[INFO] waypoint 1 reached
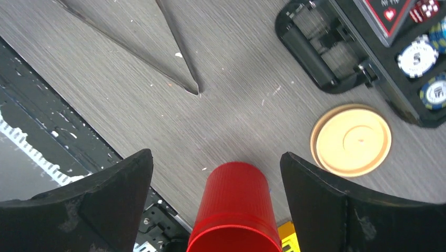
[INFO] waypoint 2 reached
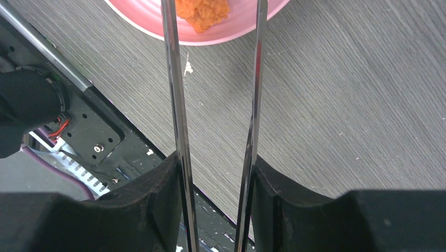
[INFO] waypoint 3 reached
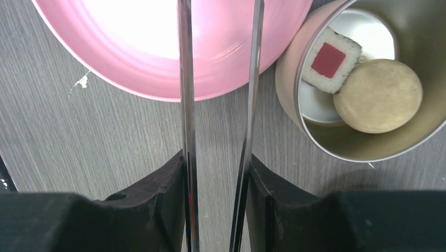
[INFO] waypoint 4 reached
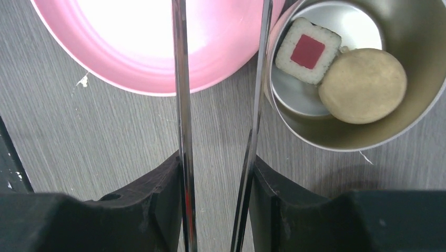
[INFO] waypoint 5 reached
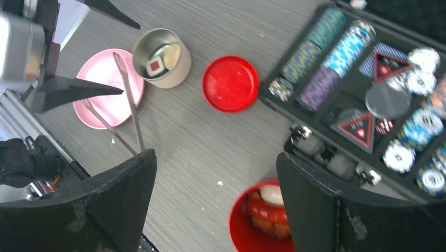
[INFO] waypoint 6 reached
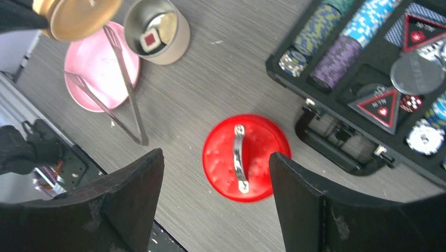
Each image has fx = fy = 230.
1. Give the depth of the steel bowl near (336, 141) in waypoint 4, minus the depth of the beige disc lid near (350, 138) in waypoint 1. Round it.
-16 centimeters.
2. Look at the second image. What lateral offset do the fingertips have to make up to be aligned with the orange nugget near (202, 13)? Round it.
Left: 1 centimeter.
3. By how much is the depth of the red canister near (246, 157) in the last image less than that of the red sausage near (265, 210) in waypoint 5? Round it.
11 centimeters.
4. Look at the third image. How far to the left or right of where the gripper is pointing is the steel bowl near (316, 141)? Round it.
Right: 7 centimeters.
